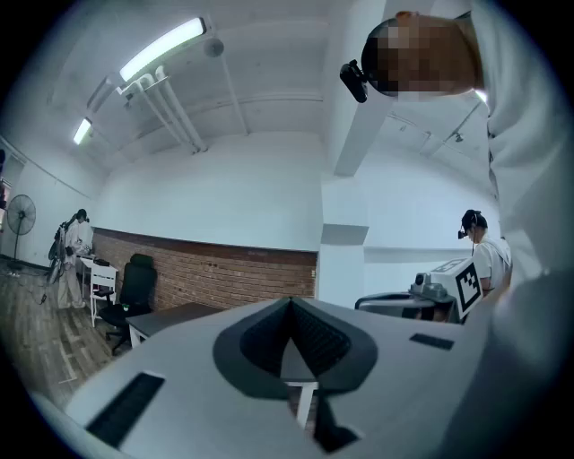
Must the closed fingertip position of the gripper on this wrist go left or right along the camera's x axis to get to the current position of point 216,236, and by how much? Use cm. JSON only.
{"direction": "left", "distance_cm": 73.5}

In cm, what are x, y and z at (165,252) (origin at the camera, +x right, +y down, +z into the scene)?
(-160.3, 29.1, 141.4)

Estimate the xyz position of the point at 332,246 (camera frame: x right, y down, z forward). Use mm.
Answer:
(396, 141, 1159)

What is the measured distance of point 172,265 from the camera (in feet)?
4.471

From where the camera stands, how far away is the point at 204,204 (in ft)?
4.634

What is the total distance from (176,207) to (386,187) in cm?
259.1

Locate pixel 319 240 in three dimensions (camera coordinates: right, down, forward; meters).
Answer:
(0.301, 0.098, 1.241)

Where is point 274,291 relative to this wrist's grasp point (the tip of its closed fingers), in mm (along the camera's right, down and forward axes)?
(-131, 551, 1146)

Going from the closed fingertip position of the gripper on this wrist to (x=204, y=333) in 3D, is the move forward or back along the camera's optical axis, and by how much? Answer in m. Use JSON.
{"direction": "back", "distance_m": 0.058}

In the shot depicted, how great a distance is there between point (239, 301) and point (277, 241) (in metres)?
0.737

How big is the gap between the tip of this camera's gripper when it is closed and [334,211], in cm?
106.9

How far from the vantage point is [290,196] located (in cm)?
138.3

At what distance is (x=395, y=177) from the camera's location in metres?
1.399

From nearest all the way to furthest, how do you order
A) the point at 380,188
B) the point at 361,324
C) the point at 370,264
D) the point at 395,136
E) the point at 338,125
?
the point at 361,324, the point at 338,125, the point at 370,264, the point at 380,188, the point at 395,136

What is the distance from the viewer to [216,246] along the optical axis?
140.9cm

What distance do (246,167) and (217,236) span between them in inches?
35.16

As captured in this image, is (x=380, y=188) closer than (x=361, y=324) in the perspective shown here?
No

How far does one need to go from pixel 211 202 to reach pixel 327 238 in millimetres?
1310

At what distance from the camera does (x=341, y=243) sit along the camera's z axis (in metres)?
1.151

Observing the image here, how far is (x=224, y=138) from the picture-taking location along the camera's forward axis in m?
1.749

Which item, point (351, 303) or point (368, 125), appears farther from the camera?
point (351, 303)

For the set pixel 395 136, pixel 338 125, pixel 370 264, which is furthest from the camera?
pixel 395 136

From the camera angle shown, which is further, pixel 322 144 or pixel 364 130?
pixel 322 144

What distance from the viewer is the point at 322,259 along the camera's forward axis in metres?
1.132

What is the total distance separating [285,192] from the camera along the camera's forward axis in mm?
1400

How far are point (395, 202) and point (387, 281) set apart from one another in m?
0.882

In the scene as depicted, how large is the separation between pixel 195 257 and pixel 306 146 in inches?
76.36
